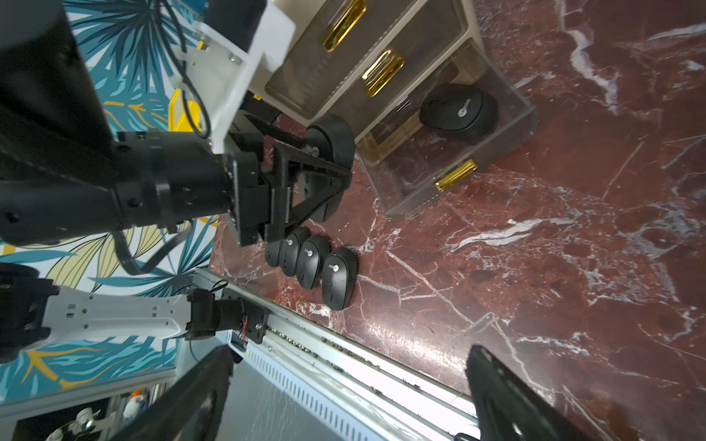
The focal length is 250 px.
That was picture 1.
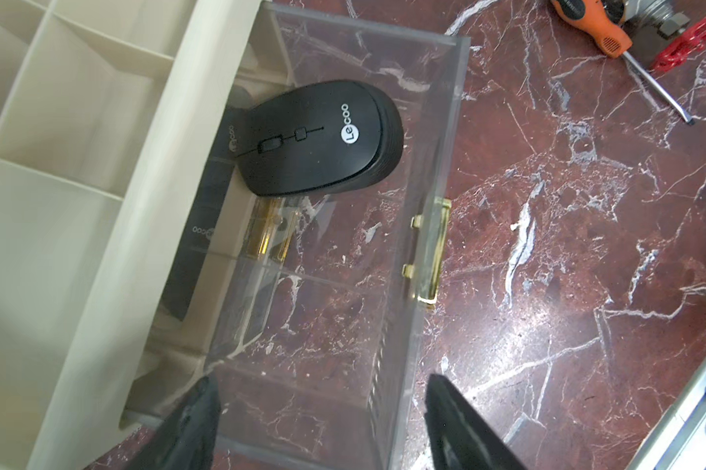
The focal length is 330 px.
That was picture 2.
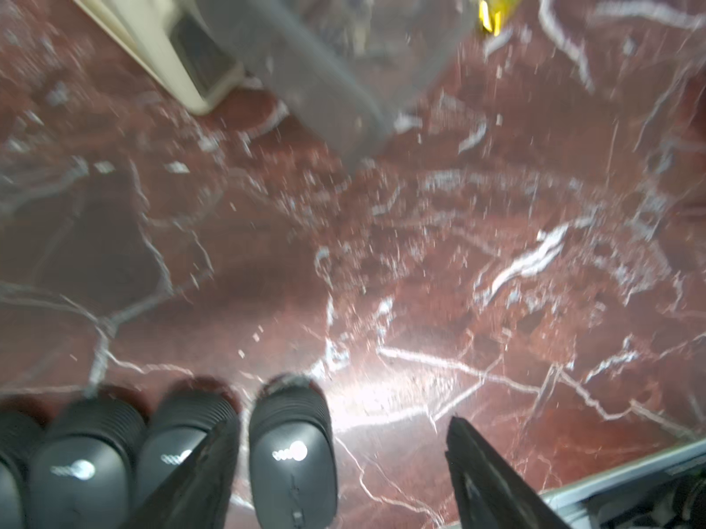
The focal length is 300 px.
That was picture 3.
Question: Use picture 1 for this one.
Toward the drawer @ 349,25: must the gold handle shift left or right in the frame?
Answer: left

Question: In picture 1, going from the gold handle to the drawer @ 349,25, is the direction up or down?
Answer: up

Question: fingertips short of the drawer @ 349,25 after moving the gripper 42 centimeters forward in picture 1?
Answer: no

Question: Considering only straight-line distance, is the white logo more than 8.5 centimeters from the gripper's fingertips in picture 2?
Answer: yes

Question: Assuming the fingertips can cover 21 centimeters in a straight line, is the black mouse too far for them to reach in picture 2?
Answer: no

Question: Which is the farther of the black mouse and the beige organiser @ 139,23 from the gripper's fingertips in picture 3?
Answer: beige organiser

